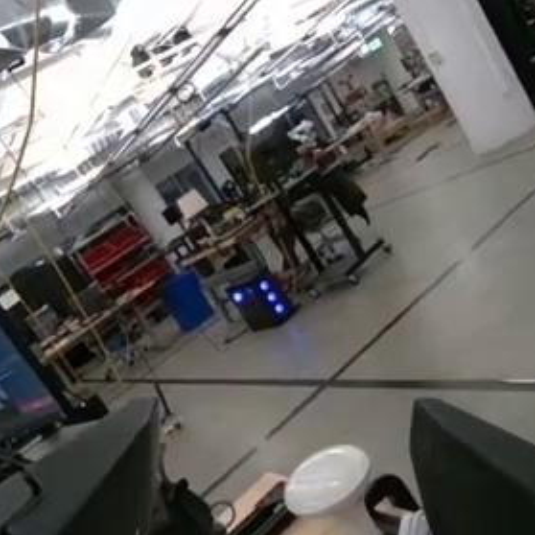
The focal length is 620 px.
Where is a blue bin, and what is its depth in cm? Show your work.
Location: (190, 305)
Endpoints: (175, 276), (199, 324)
Size in pixels = √((199 − 175)² + (324 − 276)²) = 54 px
Real size ≈ 51.5 cm
Distance from the camera = focal length × real size ÷ size in pixels = 620 × 51.5 ÷ 54 = 591.3 cm
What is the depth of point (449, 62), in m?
5.112
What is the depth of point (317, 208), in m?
5.426
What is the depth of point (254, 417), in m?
3.803
